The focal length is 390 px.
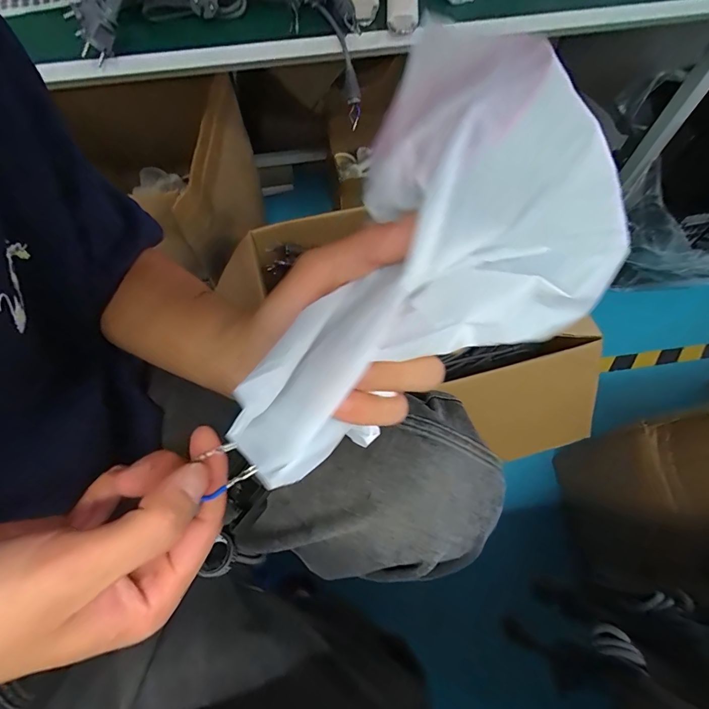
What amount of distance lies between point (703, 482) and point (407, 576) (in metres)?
0.611

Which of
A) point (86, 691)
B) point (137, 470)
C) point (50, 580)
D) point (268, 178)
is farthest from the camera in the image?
point (268, 178)

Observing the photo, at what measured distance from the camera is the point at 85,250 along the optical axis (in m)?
0.279

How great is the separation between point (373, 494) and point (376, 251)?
0.516 feet

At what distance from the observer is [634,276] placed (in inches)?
45.37

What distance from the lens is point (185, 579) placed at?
172 mm

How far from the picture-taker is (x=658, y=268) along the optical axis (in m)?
1.096

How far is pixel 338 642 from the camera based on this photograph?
443 millimetres

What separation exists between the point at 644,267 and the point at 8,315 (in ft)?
4.511

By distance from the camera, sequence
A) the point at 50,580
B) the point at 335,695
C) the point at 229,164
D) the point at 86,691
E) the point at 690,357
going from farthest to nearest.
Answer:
the point at 690,357 > the point at 229,164 > the point at 335,695 > the point at 86,691 > the point at 50,580

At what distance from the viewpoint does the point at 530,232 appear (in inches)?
5.96

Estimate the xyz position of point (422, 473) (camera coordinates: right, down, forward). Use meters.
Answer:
(0.043, 0.075, 0.245)

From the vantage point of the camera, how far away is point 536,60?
141 millimetres

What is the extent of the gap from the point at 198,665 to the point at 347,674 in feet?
0.496

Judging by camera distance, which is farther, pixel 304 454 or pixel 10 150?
pixel 10 150

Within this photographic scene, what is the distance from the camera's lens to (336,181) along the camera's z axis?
1231mm

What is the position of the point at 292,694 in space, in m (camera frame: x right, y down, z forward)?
(-0.064, 0.353, 0.403)

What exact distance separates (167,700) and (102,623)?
11.71 inches

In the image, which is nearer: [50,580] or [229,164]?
[50,580]

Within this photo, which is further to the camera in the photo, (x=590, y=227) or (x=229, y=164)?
(x=229, y=164)

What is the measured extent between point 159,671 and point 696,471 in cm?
77.0

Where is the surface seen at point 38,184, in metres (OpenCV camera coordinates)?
(-0.191, -0.103, 0.235)

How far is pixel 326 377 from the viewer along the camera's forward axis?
0.524ft
